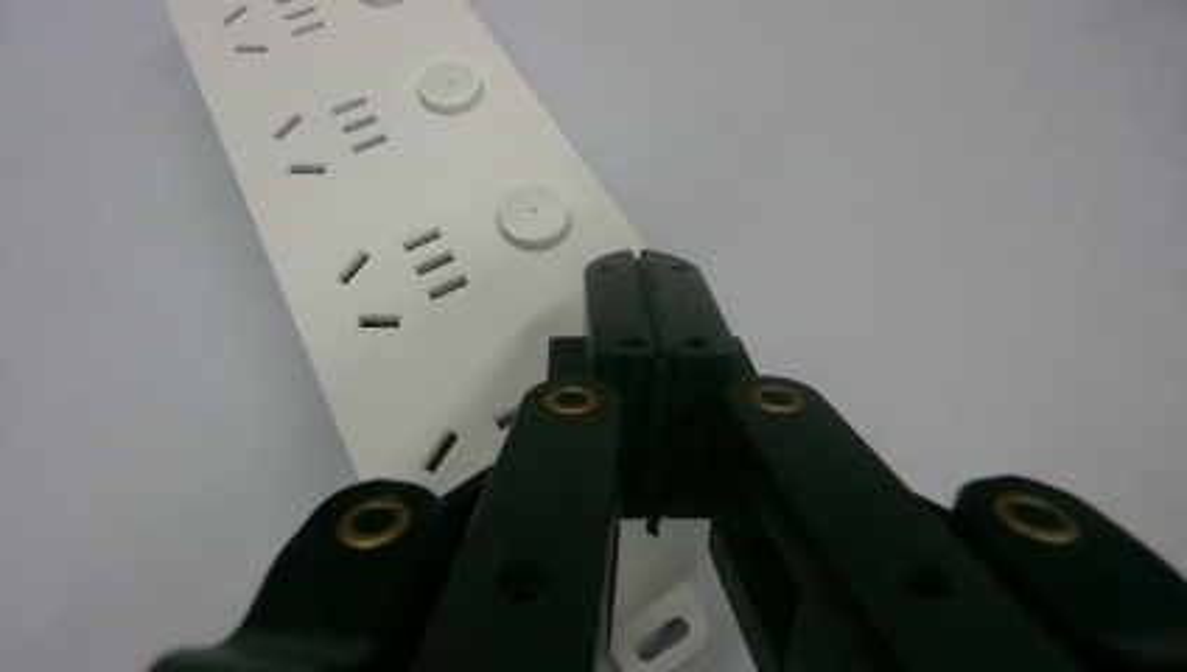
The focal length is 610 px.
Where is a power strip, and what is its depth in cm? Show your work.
Location: (435, 211)
Edges: (273, 260), (566, 141)
Span in the image = √((566 - 273)² + (260 - 141)²) = 316 px
Real span ≈ 6.7 cm
Distance from the camera = focal length · real span / span in the image = 610 · 6.7 / 316 = 12.9 cm
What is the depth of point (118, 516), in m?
0.127
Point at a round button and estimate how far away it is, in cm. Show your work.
Location: (533, 214)
Edges: (499, 218), (569, 218)
Span in the image = 569 - 499 = 70 px
Real span ≈ 1.4 cm
Distance from the camera = focal length · real span / span in the image = 610 · 1.4 / 70 = 12.2 cm
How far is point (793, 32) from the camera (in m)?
0.200
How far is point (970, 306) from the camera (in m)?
0.156
